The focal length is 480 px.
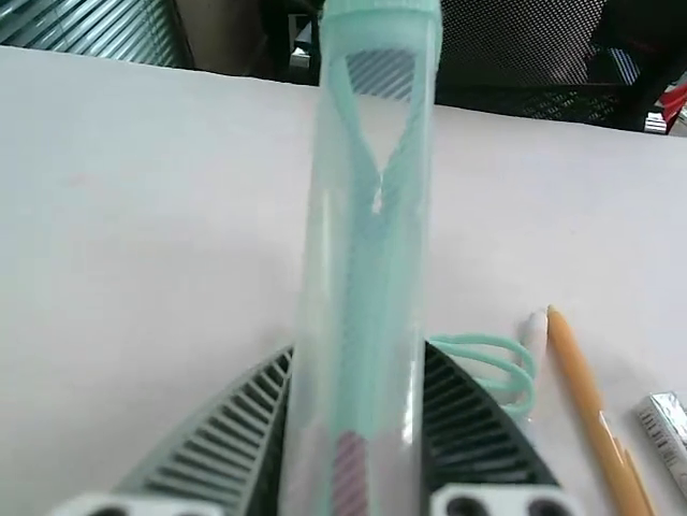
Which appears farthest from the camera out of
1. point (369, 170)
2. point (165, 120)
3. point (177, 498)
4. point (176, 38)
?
point (176, 38)

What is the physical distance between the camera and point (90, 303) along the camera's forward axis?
0.903ft

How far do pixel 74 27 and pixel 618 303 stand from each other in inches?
32.39

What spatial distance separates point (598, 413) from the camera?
0.817 feet

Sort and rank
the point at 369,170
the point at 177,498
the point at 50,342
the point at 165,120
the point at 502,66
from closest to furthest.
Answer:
1. the point at 177,498
2. the point at 369,170
3. the point at 50,342
4. the point at 165,120
5. the point at 502,66

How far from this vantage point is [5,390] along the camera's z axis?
238 millimetres

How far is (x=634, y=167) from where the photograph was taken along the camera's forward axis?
0.399 m

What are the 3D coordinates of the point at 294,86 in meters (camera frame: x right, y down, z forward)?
(-0.045, -0.154, 0.438)

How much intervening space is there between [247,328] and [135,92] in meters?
0.256

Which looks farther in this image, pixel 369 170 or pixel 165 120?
pixel 165 120

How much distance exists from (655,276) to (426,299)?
0.159 meters

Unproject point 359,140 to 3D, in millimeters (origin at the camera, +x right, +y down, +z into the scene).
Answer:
(3, -28, 116)

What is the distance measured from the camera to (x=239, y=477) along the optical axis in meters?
0.088

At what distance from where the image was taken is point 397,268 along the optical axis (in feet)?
0.364

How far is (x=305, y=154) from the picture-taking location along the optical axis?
378 millimetres

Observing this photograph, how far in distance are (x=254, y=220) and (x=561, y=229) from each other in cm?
21.6

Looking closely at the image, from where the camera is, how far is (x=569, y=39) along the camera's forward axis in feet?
1.786

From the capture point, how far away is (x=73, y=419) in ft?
0.761

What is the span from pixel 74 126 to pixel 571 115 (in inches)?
21.78

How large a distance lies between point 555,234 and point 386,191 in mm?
266

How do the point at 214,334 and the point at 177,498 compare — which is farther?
the point at 214,334

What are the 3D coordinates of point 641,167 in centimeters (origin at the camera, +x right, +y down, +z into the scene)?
(24.4, -7.4, 40.0)

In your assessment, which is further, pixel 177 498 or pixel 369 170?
pixel 369 170
